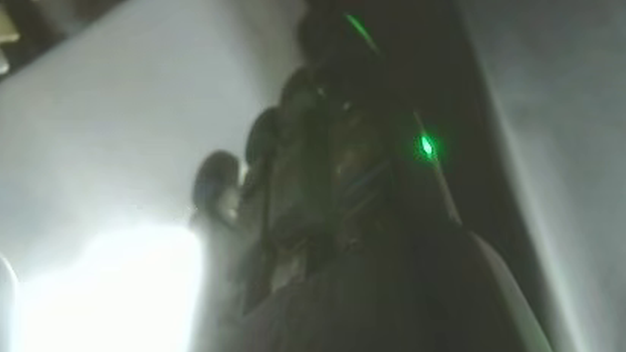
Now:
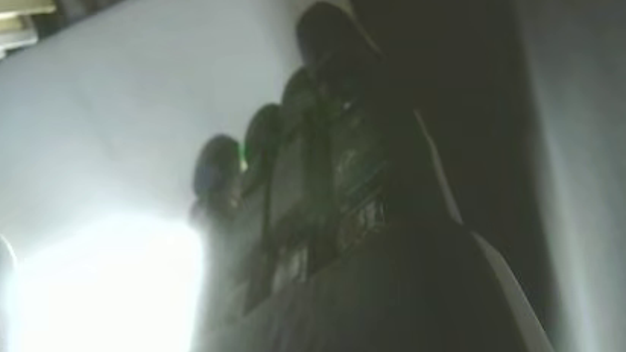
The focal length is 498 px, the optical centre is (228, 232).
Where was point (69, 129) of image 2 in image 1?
[53, 151]
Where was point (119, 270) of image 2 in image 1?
[114, 284]
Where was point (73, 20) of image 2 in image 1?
[45, 48]
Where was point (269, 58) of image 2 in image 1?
[232, 64]
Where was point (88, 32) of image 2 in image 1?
[62, 57]
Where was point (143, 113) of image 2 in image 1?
[121, 128]
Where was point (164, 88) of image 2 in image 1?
[138, 103]
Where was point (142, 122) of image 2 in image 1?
[120, 137]
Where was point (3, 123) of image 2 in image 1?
out of view
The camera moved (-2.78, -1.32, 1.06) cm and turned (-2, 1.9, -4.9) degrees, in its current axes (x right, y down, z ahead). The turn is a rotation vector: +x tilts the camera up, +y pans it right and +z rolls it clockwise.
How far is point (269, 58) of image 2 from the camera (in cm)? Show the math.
Match in image 1: (232, 64)
Lens distortion: small
Without the rotation = (232, 64) rotated by (2, -1.9, 4.9) degrees = (231, 45)
Disparity in x = 231 − 269 = -38 px
Pixels from centre = 231 − 228 = 3 px
Depth = (focal length × move right − pixels from centre × move ahead) ÷ disparity = (498 × (-2.78) − 3 × 1.06) ÷ (-38) = (-1384.44 − 3.18) ÷ (-38) = -1387.62 ÷ (-38) = 36.5 cm
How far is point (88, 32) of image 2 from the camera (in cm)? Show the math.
Match in image 1: (62, 57)
Lens distortion: small
Without the rotation = (62, 57) rotated by (2, -1.9, 4.9) degrees = (58, 20)
Disparity in x = 58 − 88 = -30 px
Pixels from centre = 58 − 228 = -170 px
Depth = (focal length × move right − pixels from centre × move ahead) ÷ disparity = (498 × (-2.78) − (-170) × 1.06) ÷ (-30) = (-1384.44 − (-180.2)) ÷ (-30) = -1204.24 ÷ (-30) = 40.1 cm
